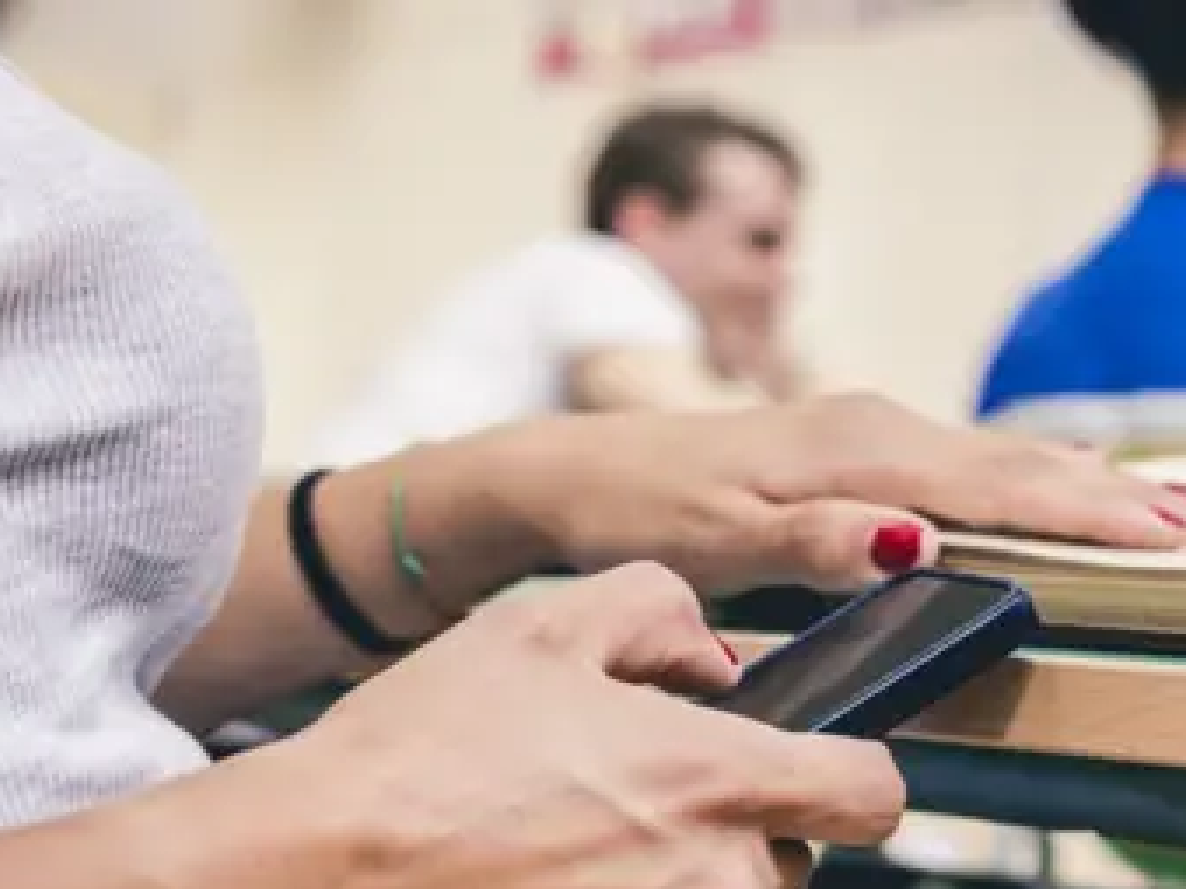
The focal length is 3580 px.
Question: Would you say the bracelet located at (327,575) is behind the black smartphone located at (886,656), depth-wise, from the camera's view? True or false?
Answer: true

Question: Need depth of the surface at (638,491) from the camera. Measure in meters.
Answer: The surface at (638,491) sits 1.105 meters from the camera.

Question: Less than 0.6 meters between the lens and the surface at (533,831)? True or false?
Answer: false

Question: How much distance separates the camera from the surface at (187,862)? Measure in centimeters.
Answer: Looking through the camera, the surface at (187,862) is about 78.9 centimeters away.

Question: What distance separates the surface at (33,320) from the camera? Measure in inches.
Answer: The depth of the surface at (33,320) is 34.8 inches.

